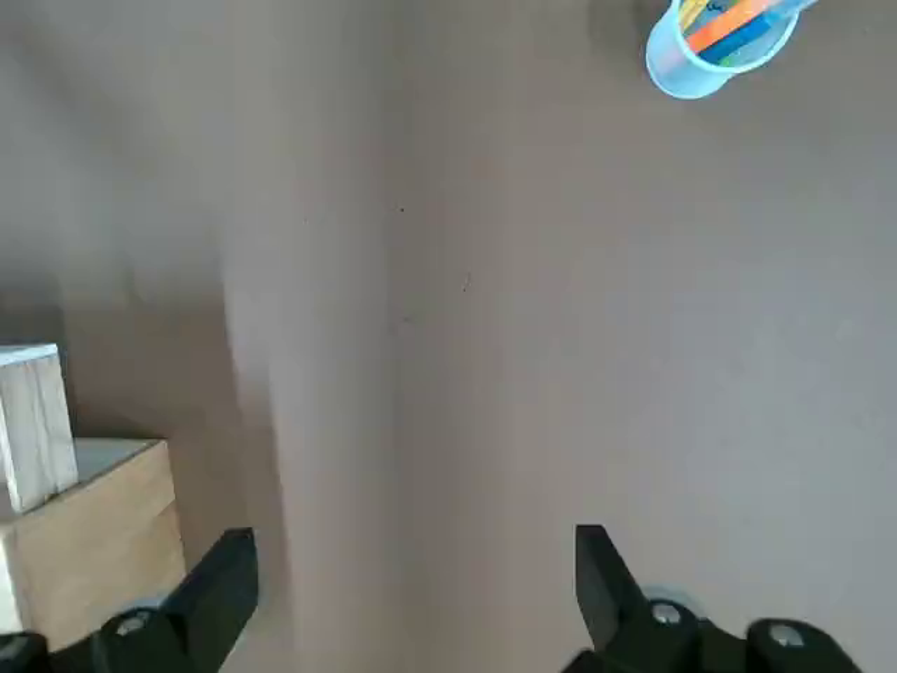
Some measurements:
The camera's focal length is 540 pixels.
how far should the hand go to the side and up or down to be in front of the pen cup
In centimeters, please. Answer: 20 centimeters right, 24 centimeters up
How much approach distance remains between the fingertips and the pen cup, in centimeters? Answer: about 32 centimeters
